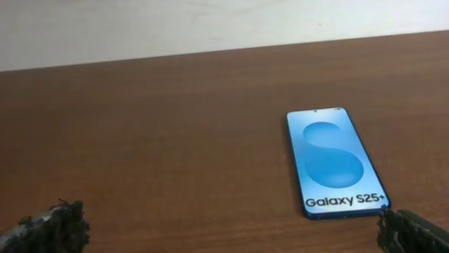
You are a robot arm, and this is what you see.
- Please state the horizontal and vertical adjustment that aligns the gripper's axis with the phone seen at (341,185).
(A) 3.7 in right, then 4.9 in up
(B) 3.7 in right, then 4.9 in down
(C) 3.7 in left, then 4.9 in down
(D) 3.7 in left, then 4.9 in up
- (B) 3.7 in right, then 4.9 in down
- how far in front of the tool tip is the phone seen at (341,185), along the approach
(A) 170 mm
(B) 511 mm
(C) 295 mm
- (A) 170 mm
